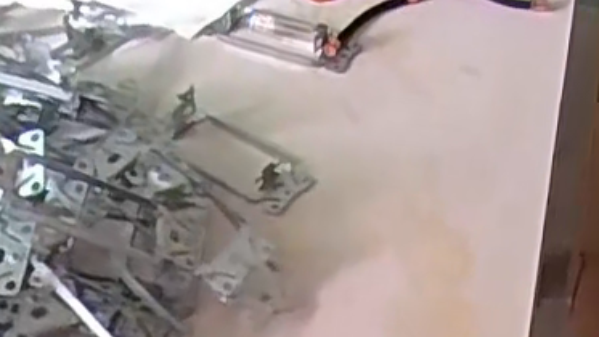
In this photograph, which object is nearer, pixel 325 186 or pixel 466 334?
pixel 466 334

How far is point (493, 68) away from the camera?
0.55 meters

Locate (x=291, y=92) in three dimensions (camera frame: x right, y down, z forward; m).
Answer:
(-0.005, -0.045, 0.546)

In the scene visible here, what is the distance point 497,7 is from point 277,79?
15.3 centimetres

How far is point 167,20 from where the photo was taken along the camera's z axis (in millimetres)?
609

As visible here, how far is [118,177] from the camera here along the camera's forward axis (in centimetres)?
45.2

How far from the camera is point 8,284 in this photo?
376mm

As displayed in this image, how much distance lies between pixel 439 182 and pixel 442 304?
7.8 cm

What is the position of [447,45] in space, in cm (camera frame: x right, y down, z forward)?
(9.2, -7.6, 56.2)

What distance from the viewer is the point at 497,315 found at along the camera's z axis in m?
0.42

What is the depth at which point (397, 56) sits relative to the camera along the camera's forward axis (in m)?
0.56

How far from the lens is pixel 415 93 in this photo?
1.769 ft

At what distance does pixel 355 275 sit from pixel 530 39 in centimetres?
21.9

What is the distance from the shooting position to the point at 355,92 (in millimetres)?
544

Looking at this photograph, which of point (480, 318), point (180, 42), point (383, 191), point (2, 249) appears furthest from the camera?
point (180, 42)

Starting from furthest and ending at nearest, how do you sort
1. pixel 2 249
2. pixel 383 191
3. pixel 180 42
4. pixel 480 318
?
pixel 180 42 → pixel 383 191 → pixel 480 318 → pixel 2 249

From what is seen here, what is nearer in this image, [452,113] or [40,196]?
[40,196]

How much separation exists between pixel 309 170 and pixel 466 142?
0.09 m

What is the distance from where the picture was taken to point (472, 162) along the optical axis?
1.620ft

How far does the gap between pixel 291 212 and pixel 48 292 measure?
0.427ft

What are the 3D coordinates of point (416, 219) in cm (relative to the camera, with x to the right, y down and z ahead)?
(6.0, 2.6, 47.0)

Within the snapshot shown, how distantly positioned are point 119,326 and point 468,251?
17.0cm
